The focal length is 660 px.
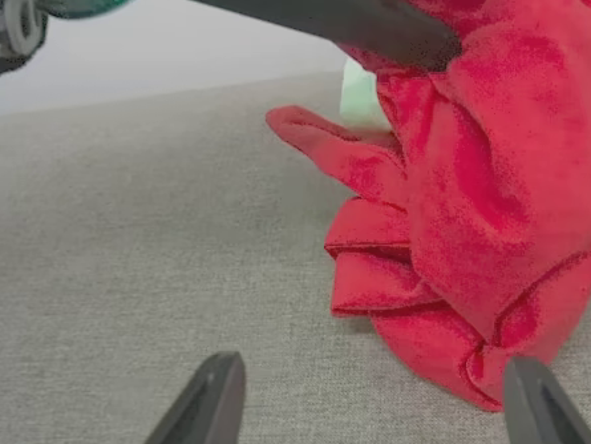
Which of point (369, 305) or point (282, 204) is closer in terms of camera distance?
point (369, 305)

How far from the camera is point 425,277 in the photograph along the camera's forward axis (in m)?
0.203

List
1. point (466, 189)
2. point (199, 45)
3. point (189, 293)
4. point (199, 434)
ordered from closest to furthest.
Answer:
point (199, 434)
point (466, 189)
point (189, 293)
point (199, 45)

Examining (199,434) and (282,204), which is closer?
(199,434)

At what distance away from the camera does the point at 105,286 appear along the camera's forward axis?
296 millimetres

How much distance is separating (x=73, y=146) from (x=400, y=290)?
0.831 ft

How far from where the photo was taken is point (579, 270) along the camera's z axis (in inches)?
7.20

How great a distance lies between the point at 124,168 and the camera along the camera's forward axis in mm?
369

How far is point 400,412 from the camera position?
0.217 meters

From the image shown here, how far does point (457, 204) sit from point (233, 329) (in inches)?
4.46

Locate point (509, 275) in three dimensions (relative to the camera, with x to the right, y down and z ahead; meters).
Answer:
(0.060, 0.015, 0.182)

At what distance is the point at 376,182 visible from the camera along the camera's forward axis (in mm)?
239

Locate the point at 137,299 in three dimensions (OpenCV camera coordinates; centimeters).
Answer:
(-6.7, 3.3, 28.6)

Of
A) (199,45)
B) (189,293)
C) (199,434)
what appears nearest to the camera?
(199,434)

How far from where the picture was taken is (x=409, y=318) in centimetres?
22.5

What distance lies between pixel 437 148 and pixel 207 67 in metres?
0.507

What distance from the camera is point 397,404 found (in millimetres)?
219

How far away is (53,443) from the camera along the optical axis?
242mm

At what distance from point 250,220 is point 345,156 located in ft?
0.244

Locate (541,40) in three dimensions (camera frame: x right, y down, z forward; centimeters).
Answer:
(6.7, -5.0, 17.7)

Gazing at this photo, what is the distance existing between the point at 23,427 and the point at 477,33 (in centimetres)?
21.1

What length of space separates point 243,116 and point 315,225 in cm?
11.4
